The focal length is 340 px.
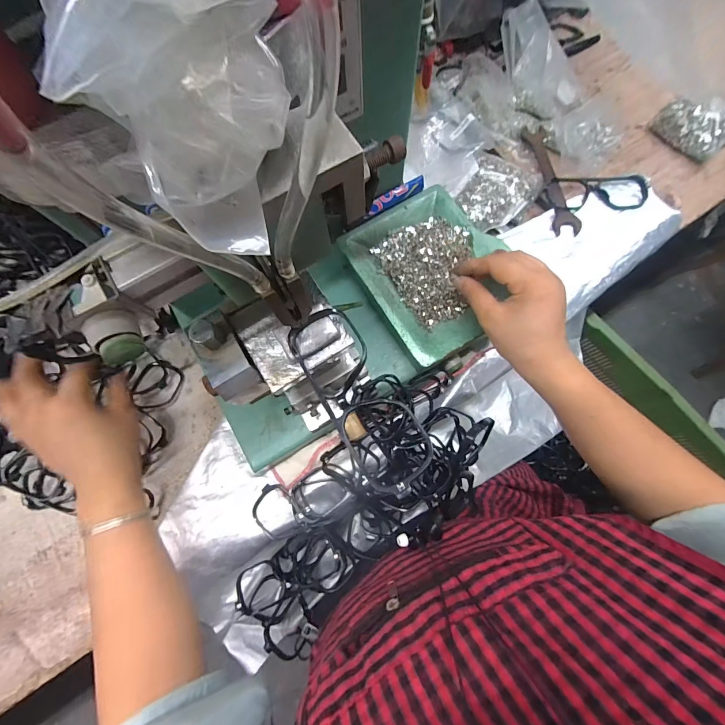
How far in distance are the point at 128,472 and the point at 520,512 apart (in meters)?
0.491

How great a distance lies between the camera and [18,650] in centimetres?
40.2

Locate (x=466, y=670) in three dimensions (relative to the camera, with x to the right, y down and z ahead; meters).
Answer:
(0.064, 0.189, 0.207)

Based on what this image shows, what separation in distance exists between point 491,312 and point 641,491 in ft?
0.692

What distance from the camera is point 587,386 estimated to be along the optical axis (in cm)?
32.1

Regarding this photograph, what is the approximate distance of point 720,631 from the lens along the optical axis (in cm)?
17.6

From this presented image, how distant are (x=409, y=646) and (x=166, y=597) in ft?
0.789

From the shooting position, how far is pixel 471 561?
27.3 centimetres

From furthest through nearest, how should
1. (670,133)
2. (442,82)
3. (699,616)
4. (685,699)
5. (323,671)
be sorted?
(670,133)
(442,82)
(323,671)
(699,616)
(685,699)

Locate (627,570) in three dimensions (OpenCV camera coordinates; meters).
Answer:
(0.173, 0.136, 0.221)

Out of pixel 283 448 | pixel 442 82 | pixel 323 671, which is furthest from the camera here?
pixel 442 82

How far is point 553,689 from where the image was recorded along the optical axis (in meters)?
0.180

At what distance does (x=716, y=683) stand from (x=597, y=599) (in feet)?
0.186

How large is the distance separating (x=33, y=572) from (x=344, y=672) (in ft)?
1.453

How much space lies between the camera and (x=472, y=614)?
0.750ft

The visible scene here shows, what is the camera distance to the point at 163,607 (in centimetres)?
31.7

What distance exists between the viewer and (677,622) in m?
0.188

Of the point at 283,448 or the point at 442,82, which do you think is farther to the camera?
the point at 442,82

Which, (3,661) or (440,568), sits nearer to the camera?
(440,568)

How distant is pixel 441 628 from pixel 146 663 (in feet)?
0.854

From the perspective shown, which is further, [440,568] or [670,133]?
[670,133]

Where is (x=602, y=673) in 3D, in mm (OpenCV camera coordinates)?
(127, 164, 179)

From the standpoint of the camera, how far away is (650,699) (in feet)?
0.538
